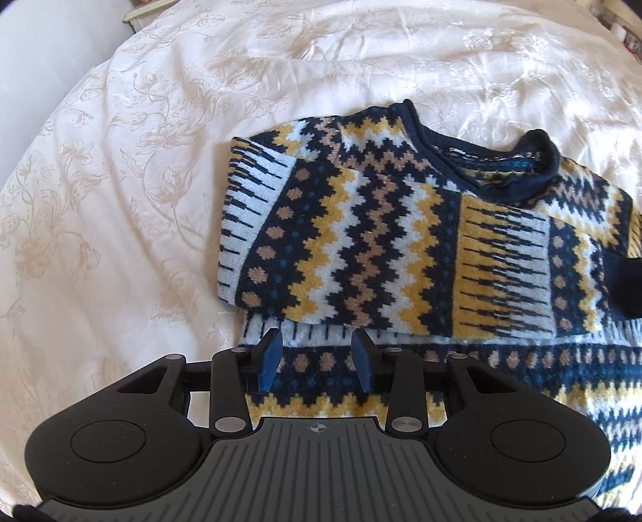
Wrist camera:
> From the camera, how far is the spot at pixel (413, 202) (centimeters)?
Approx. 22.0 centimeters.
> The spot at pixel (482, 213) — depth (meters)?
Approx. 0.210 meters.
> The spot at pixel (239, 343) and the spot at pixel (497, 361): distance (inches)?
Approx. 7.1 inches.
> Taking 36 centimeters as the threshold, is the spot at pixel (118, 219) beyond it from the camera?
Nope.
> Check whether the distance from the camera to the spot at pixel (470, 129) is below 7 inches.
Nope.
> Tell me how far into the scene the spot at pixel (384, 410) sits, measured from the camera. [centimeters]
Approx. 17.2 centimeters.
